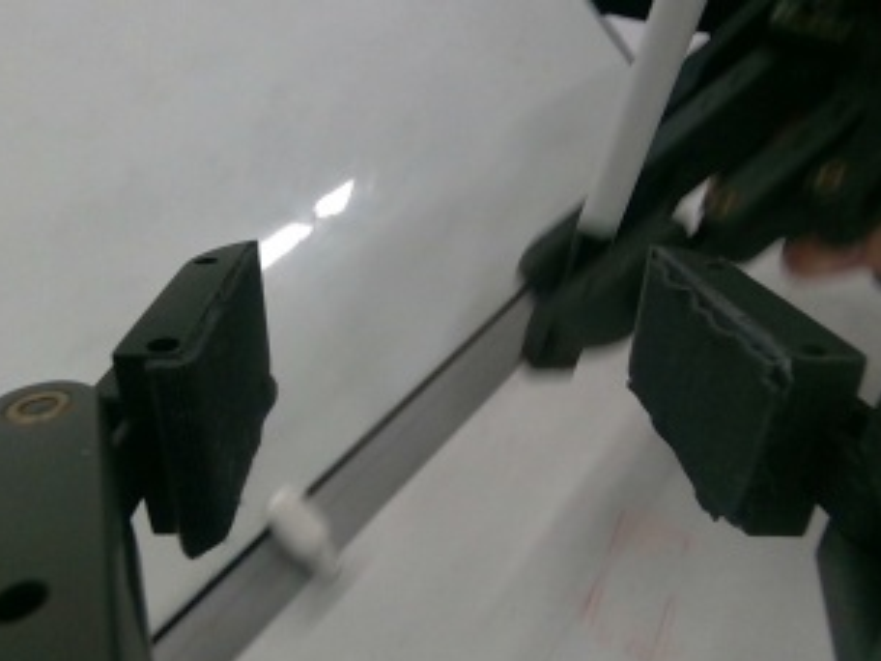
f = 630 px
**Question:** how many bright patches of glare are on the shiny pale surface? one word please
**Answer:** two

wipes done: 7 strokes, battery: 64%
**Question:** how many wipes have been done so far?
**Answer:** 7 strokes have been done so far.

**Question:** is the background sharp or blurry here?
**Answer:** it's pretty blurry, while the nearest gripper jaws are clearer.

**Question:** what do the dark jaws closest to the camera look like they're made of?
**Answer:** they look like dark plastic or rubber.

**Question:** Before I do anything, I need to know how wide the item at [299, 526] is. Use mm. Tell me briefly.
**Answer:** 16 mm

